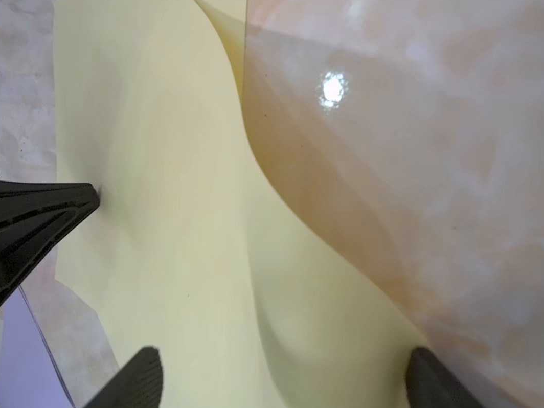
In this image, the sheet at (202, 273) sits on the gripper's left.
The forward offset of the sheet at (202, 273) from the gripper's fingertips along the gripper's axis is 5.4 centimeters.
